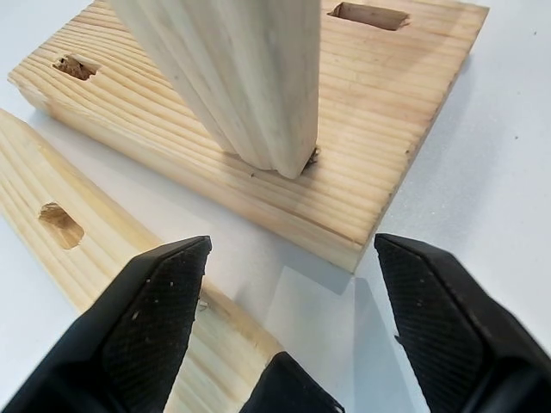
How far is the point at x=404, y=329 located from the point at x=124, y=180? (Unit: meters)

0.161 m

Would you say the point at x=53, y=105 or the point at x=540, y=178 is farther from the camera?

the point at x=53, y=105

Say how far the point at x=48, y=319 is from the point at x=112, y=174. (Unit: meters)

0.083 m

